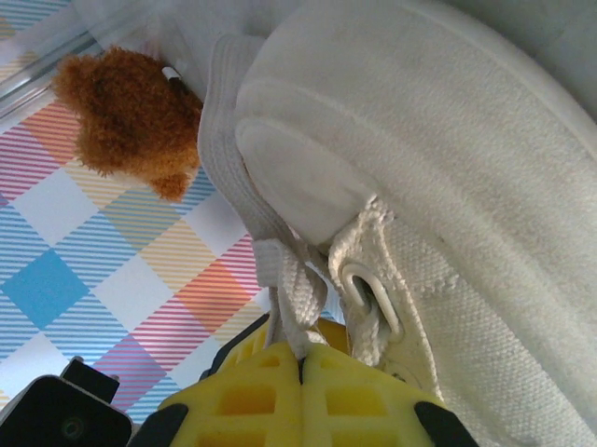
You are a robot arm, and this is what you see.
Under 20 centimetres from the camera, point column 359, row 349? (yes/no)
yes
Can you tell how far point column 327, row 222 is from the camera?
8.6 centimetres
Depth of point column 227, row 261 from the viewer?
60.6 centimetres
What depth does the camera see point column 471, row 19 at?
7.7 centimetres
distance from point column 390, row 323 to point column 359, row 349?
1.4 centimetres
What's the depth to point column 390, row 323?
8.8 centimetres
